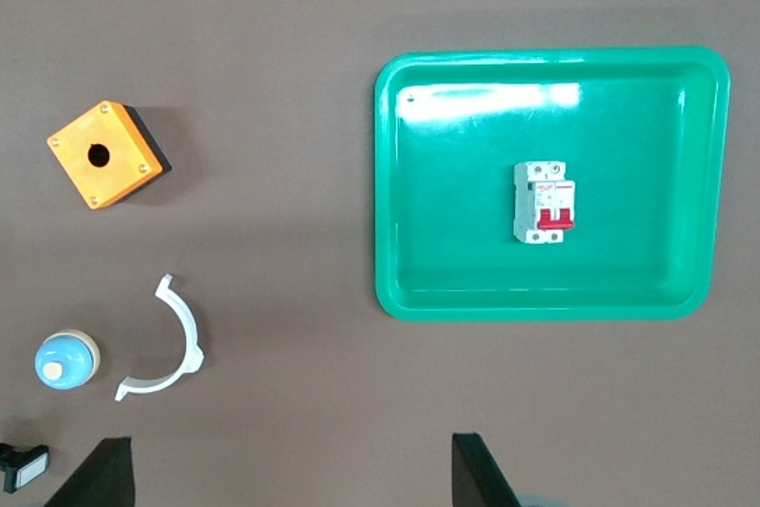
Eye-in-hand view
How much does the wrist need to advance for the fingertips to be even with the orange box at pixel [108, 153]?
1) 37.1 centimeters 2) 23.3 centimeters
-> 1) 37.1 centimeters
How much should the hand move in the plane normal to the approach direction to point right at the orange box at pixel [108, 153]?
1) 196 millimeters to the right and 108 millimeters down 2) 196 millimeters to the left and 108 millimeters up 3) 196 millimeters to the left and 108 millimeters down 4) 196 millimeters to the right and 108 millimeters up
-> 2) 196 millimeters to the left and 108 millimeters up
